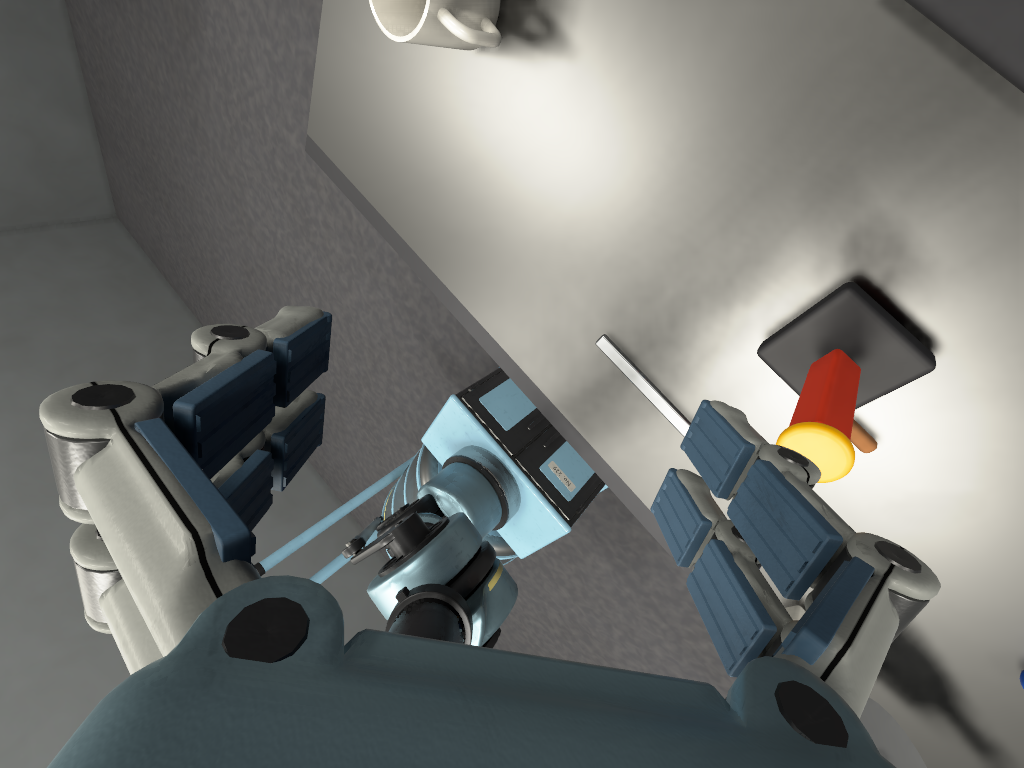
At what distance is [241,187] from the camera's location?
2391mm

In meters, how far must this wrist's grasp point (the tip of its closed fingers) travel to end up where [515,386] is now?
0.959

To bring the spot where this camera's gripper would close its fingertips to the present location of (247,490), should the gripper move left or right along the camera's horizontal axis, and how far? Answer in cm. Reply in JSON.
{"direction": "left", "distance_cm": 6.0}

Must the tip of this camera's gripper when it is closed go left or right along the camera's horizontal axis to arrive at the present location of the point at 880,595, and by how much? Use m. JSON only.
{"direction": "right", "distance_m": 0.066}

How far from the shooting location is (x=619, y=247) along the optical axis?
473 millimetres

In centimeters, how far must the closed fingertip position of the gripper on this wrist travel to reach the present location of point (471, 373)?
172.6

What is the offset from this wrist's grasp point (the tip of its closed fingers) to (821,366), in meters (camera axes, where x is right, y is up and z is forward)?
(0.242, 0.026, 0.195)

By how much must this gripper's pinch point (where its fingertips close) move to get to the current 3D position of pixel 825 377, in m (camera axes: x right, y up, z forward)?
(0.227, 0.017, 0.168)

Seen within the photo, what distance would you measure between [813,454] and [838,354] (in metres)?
0.128

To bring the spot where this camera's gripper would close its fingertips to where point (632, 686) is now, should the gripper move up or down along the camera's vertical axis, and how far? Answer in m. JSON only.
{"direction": "down", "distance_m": 0.024}

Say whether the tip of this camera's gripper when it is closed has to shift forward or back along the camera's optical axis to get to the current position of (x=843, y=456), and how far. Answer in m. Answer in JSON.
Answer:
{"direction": "forward", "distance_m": 0.105}

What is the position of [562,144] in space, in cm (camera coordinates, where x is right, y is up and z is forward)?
(5.3, 25.2, 46.4)

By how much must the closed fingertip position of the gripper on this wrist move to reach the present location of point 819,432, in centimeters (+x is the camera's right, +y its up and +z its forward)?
(18.0, -1.6, 10.8)

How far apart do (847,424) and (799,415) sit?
26mm

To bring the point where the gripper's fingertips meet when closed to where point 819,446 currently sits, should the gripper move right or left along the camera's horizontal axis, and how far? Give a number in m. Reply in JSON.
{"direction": "right", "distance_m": 0.182}

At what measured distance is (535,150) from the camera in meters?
0.485

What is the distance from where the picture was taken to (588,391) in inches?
22.79

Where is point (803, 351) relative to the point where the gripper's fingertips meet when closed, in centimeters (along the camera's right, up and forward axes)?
(25.4, 4.1, 23.4)

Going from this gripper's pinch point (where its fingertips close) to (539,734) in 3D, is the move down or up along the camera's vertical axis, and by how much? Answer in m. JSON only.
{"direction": "down", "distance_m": 0.020}
